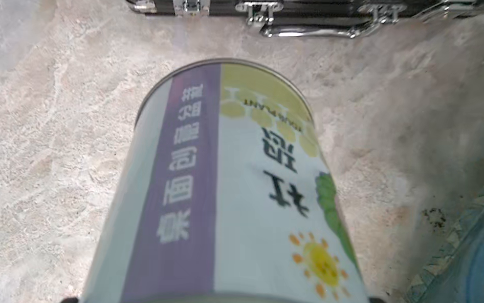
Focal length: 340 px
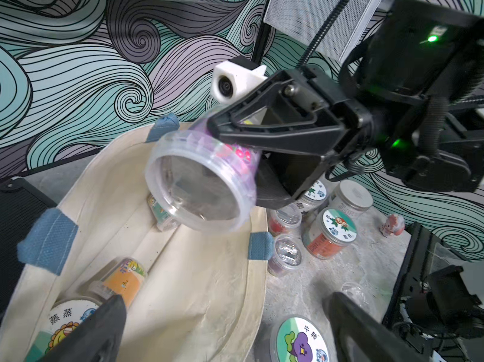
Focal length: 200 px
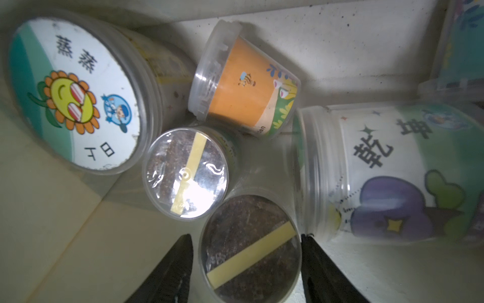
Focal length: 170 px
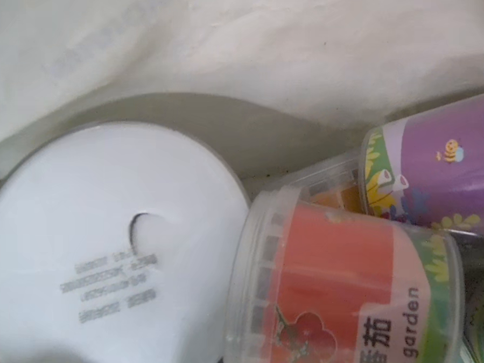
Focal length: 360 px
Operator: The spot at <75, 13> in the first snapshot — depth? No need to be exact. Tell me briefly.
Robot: Looks like 27 cm.
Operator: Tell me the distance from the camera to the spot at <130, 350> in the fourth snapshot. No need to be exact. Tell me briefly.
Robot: Somewhere near 12 cm.
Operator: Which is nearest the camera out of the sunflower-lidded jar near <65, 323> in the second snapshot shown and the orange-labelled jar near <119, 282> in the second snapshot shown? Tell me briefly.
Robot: The sunflower-lidded jar sits closer.
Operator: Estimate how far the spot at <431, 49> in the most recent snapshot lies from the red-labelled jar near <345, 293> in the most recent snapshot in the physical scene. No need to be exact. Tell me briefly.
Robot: ~8 cm
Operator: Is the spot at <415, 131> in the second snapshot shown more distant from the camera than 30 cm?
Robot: No
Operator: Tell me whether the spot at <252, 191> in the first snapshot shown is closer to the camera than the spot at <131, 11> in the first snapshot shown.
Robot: Yes
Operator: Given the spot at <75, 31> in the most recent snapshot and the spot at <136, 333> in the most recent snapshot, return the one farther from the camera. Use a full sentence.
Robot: The spot at <136, 333> in the most recent snapshot, it's more distant.
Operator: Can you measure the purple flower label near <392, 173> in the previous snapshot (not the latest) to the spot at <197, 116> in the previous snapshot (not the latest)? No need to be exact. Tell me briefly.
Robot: Somewhere around 12 cm.
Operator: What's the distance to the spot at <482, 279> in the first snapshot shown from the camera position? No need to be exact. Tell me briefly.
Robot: 20 cm from the camera.
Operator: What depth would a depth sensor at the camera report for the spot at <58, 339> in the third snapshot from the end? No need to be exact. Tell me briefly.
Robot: 22 cm.
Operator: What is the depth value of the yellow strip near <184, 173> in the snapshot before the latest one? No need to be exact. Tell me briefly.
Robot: Approximately 10 cm.
